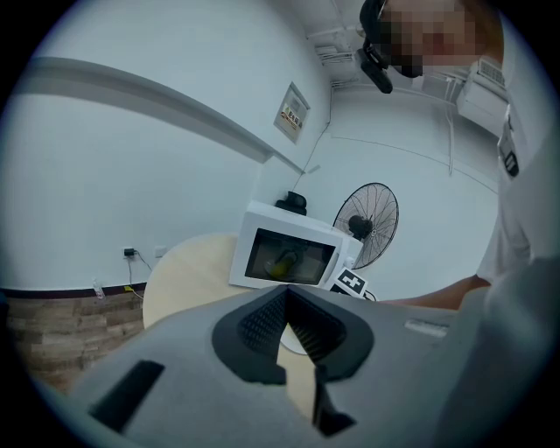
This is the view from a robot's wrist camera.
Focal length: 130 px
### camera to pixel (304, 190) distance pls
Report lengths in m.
The camera is 1.814m from pixel (304, 190).

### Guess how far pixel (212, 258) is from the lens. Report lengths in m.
About 0.485m from the camera.

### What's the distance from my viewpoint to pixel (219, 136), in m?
0.885m.

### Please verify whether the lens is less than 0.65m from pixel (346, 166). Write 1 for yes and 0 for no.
0

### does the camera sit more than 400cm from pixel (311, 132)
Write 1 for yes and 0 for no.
0

